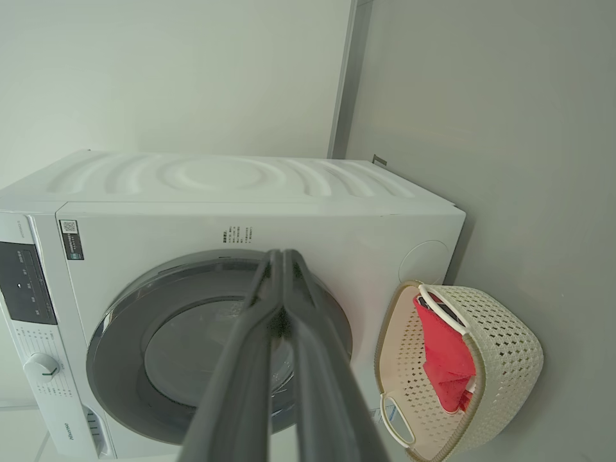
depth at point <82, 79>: 74.6 cm
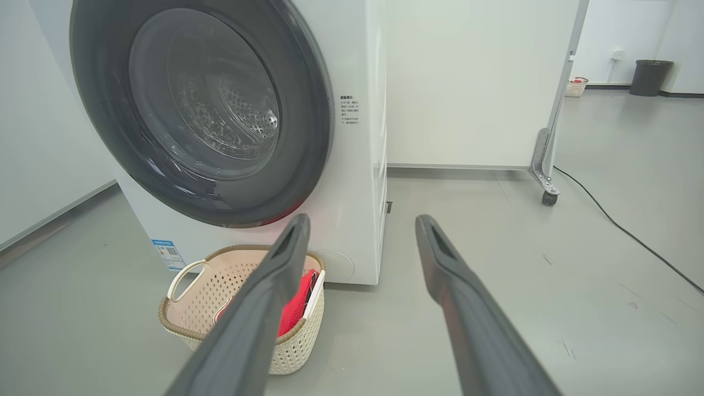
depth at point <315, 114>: 38.7 cm
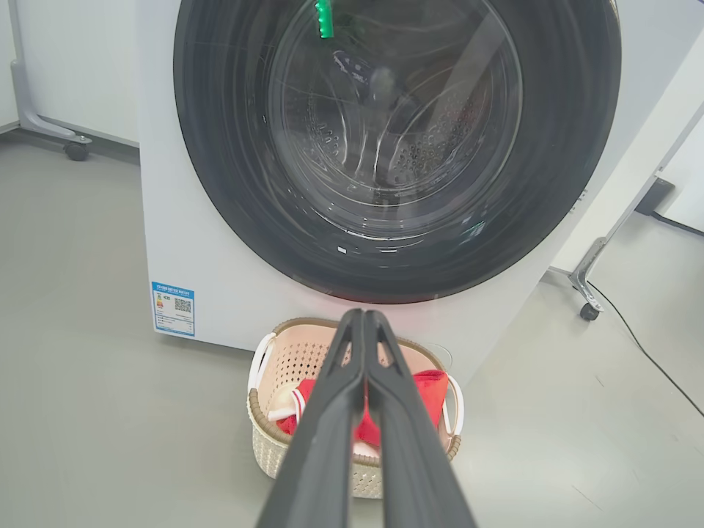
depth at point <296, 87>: 39.9 cm
